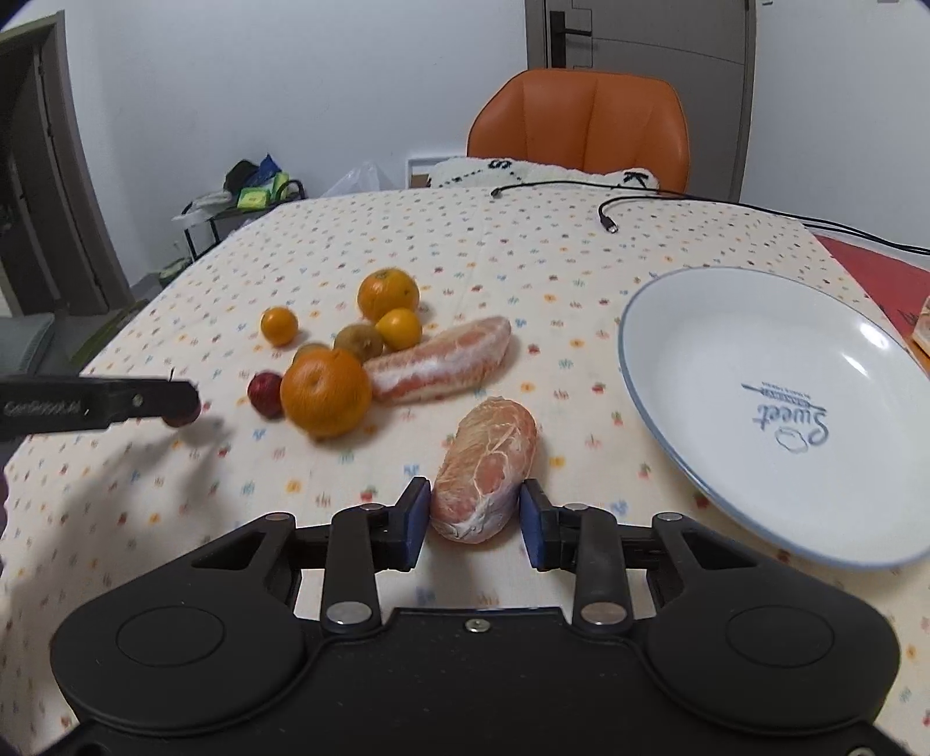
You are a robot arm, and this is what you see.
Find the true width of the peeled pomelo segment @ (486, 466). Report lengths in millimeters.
27 mm
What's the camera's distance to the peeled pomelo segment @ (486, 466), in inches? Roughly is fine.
5 in
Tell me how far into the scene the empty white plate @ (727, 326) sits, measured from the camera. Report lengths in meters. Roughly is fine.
0.23 m
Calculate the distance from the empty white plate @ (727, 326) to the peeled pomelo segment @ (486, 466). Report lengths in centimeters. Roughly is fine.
19 cm
